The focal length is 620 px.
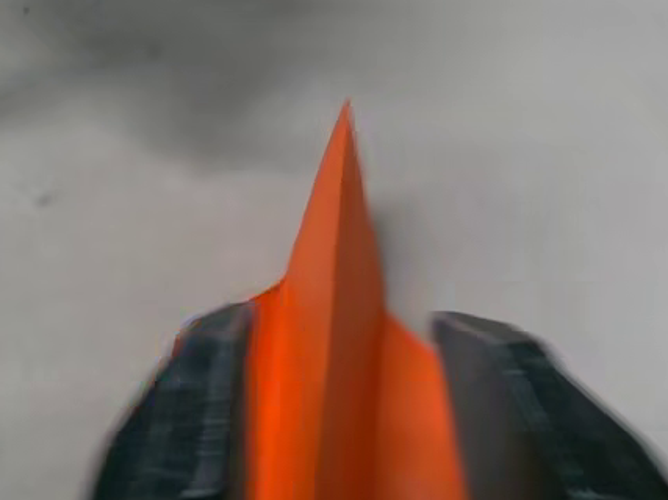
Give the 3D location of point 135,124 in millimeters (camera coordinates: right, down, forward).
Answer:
(-63, -40, 191)

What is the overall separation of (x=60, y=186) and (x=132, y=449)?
0.136m

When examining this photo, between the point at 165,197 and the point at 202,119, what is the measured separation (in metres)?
0.030

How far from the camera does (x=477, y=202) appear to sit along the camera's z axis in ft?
0.599

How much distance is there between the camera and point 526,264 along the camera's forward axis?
17.5 centimetres

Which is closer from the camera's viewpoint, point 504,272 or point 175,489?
point 175,489

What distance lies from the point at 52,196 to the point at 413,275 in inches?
4.24

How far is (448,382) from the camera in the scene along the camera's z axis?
0.098 metres

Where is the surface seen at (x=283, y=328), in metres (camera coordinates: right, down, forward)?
(-0.011, 0.017, 0.129)

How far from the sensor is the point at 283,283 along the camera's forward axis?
0.153 m

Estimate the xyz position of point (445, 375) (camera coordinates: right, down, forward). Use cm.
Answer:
(1.8, 2.0, 9.9)

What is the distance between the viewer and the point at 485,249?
0.176m

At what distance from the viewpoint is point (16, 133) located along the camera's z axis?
0.184 m

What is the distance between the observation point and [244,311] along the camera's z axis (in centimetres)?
8.9

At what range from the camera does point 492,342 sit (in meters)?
0.082

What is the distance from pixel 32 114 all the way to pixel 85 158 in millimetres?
24

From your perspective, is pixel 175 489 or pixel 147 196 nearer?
pixel 175 489

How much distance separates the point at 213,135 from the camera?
0.627 ft

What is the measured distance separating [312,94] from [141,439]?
15.3 cm

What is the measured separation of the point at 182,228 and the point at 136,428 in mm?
116
